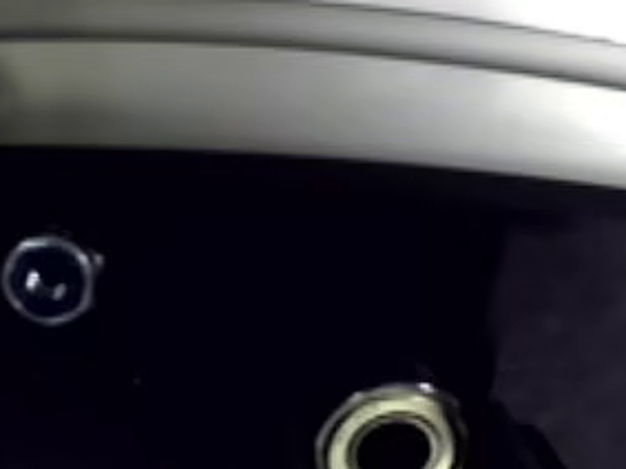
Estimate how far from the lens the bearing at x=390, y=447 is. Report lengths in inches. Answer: 7.0 inches.
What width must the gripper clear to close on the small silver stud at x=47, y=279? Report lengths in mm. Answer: 17 millimetres.
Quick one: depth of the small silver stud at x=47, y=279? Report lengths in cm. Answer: 15.4 centimetres.
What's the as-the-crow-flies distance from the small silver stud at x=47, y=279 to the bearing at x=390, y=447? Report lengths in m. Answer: 0.079 metres.
